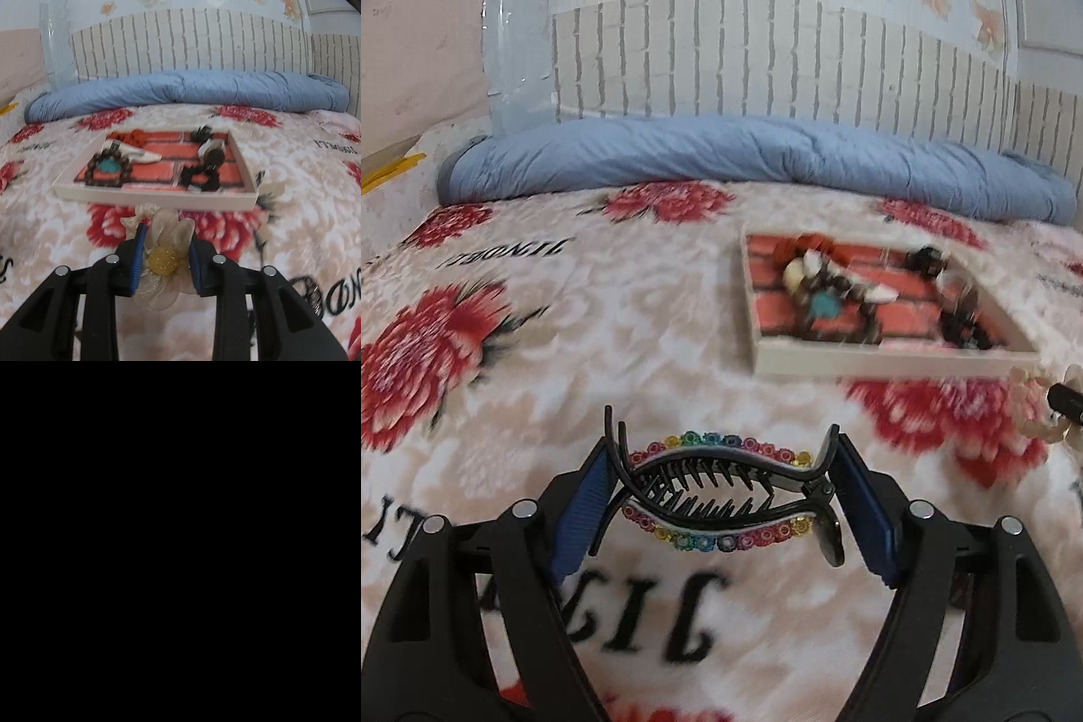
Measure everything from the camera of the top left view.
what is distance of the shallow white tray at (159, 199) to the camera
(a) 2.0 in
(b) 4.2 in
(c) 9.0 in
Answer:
c
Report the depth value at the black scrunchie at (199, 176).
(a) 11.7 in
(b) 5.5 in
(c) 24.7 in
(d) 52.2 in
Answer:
a
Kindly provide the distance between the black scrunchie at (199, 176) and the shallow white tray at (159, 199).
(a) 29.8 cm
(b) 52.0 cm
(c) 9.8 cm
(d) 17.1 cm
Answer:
c
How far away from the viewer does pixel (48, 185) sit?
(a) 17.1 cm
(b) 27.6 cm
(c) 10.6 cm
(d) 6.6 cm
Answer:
b
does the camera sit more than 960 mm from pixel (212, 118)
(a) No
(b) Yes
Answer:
a
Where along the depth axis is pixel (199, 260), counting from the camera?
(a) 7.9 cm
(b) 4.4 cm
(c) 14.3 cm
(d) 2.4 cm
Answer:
a
